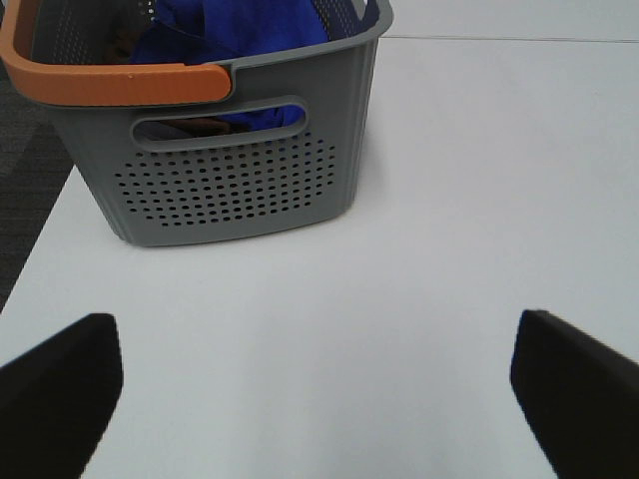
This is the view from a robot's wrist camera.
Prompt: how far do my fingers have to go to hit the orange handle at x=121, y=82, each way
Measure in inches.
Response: About 4.6 inches to the left, 1.7 inches up and 8.3 inches forward.

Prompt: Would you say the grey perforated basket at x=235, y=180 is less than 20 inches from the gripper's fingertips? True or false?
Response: true

